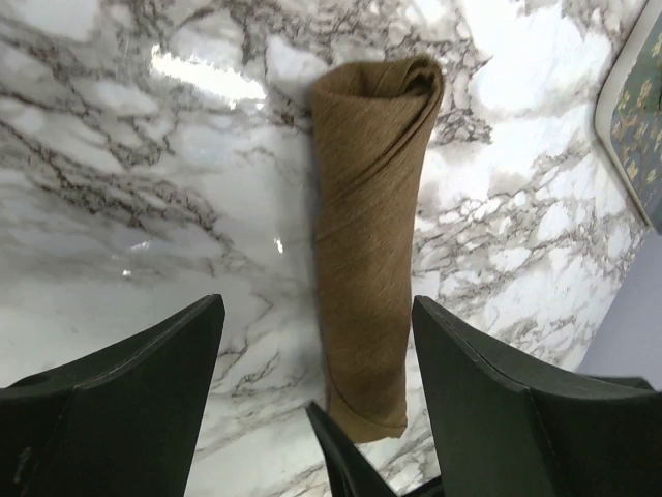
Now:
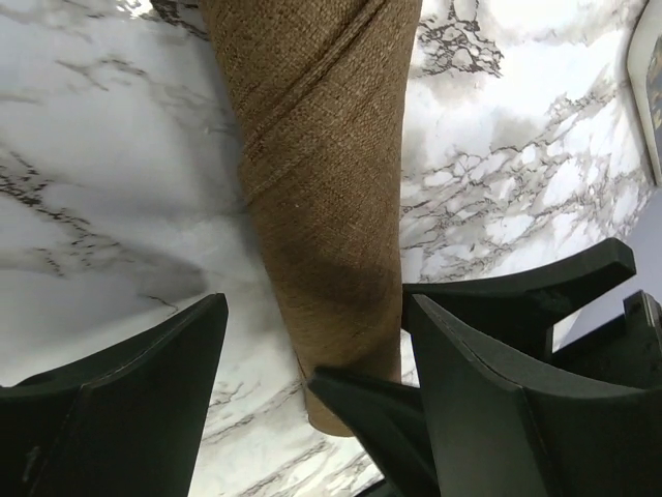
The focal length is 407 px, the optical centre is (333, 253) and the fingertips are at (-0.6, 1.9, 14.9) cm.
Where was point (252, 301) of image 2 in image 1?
[315, 306]
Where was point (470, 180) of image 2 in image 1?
[473, 219]
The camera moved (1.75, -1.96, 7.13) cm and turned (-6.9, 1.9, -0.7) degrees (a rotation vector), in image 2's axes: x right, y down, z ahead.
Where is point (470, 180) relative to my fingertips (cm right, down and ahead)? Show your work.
In image 1: (473, 219)
Lens distortion: small
Without the rotation = (473, 219) rotated by (6.9, -1.9, 0.7) degrees = (461, 171)
Shift in x = 461 - 470 = -9 px, too small to triangulate
Depth ≈ 24.1 cm
Right of the camera = (x - centre x) × depth / focal length = (470 - 333) × 24.1 / 407 = 8.1 cm
Down from the camera = (y - centre y) × depth / focal length = (180 - 253) × 24.1 / 407 = -4.3 cm
Offset = (right, down, depth) - fingertips = (8.1, -4.3, 24.1) - (-0.6, 1.9, 14.9) = (8.7, -6.2, 9.2) cm
Would closing now pinch that exact spot? no
